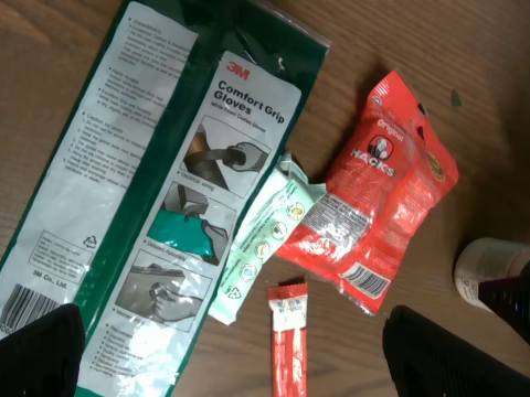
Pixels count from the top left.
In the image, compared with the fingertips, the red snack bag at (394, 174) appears higher.
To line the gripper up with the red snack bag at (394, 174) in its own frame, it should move 12.1 centimetres to the right and 2.7 centimetres down.
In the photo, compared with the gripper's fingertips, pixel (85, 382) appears lower.
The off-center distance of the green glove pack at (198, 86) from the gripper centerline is 2.1 centimetres to the left.
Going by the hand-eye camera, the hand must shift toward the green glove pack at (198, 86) up.
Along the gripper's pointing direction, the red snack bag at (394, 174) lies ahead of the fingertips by 17.3 centimetres.
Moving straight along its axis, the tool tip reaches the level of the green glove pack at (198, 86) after 17.0 centimetres.
